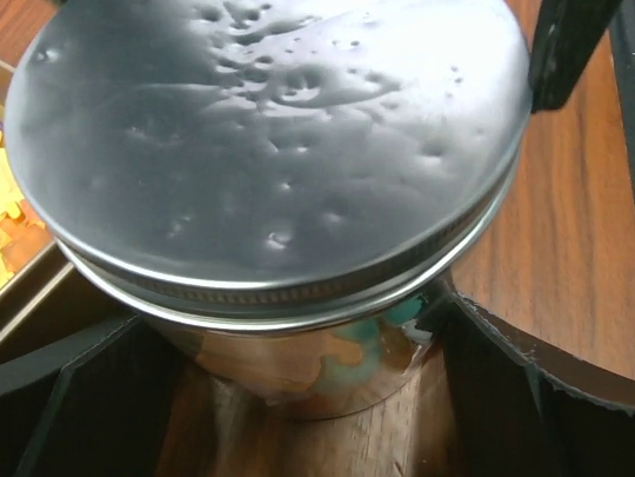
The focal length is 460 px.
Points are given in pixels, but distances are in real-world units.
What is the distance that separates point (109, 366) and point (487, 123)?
0.088 m

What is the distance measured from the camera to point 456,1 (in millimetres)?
74

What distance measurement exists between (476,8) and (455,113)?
0.88 inches

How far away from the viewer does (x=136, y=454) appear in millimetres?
112

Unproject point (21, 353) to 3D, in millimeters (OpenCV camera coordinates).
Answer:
(-65, 25, 103)

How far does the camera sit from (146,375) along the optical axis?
0.116m

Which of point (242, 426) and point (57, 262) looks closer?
point (57, 262)

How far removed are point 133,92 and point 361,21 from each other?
3.8cm

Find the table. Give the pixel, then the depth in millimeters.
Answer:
(568, 246), 160 millimeters

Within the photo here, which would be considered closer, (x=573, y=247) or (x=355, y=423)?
(x=355, y=423)

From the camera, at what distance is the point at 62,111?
0.233 ft

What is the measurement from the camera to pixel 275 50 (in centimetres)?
7.4

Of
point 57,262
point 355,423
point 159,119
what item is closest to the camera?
point 159,119

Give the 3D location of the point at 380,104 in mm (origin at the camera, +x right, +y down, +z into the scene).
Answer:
(9, -20, 67)

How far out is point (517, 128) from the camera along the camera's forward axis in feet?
0.207

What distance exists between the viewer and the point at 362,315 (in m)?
0.065

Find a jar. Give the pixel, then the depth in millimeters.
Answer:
(308, 369), 84 millimeters

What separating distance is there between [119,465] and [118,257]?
0.068 metres

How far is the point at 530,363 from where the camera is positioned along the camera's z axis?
86 mm
